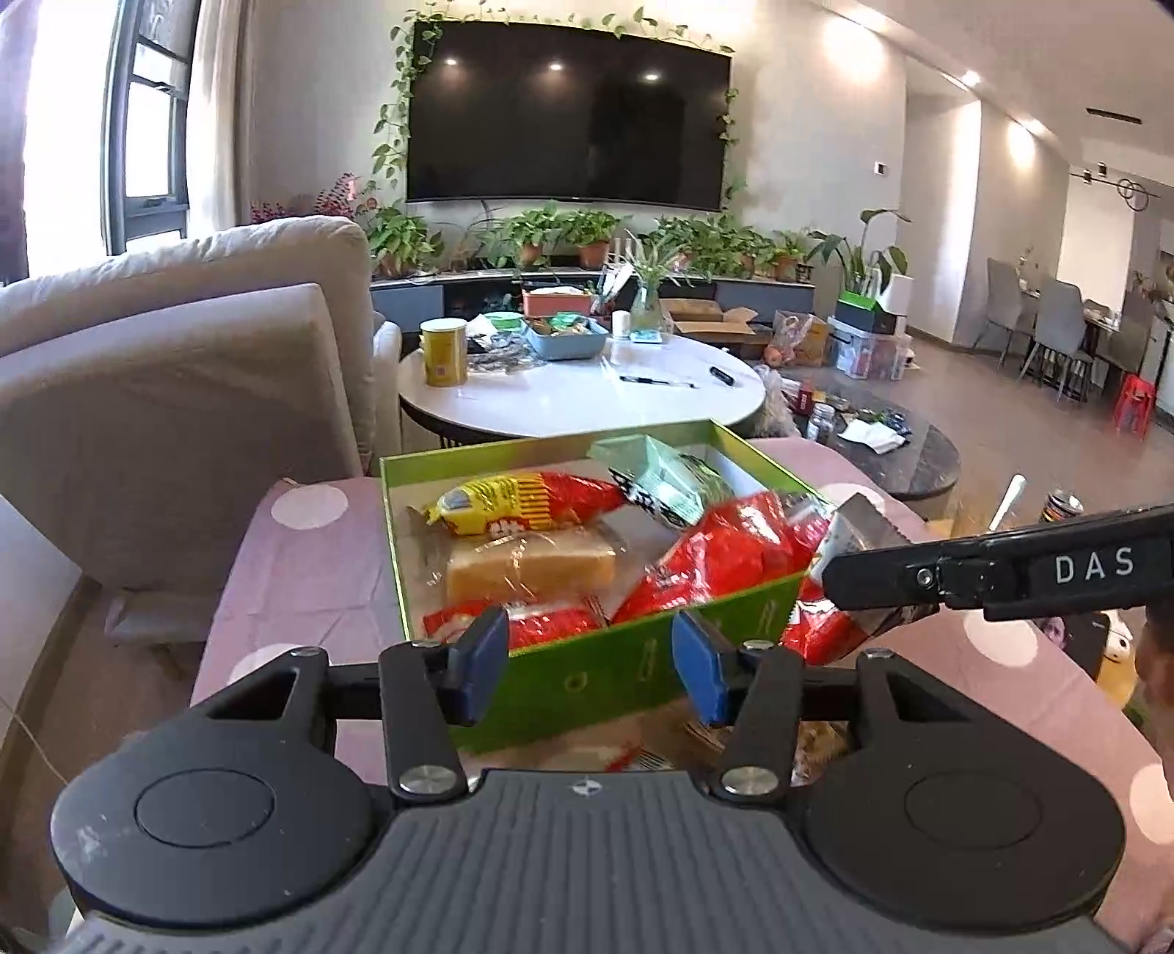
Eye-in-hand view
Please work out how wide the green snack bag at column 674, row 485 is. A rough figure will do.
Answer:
Approximately 41mm.
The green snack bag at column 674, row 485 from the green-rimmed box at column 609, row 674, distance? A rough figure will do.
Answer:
Just about 122mm.
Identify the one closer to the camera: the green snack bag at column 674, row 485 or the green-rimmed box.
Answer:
The green-rimmed box is closer.
